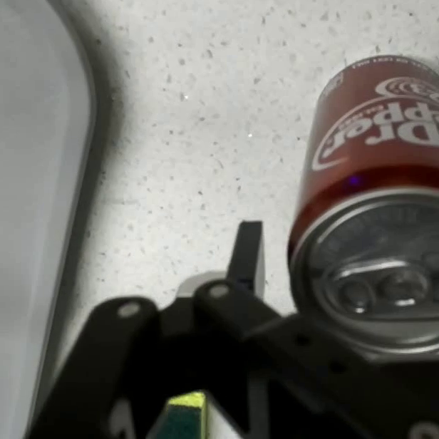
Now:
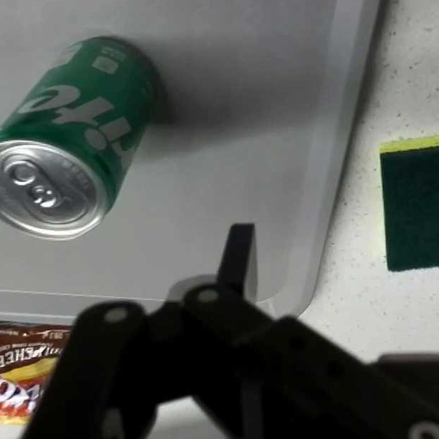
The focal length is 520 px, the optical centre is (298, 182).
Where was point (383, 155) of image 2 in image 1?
hidden
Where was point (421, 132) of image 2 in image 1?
hidden
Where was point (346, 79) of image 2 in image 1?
[31, 319]
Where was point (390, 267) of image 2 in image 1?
out of view
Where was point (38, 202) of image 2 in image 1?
out of view
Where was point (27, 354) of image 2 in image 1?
out of view
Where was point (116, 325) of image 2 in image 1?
on the gripper
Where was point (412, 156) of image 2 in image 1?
hidden
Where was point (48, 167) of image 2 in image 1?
out of view
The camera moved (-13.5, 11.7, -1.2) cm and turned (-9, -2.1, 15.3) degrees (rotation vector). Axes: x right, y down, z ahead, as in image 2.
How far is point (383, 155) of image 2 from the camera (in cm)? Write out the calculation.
Same point in image 1: hidden, so can't triangulate
Depth ~ 33.0 cm
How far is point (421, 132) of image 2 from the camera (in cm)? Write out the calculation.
Same point in image 1: hidden, so can't triangulate
Depth ~ 33.7 cm
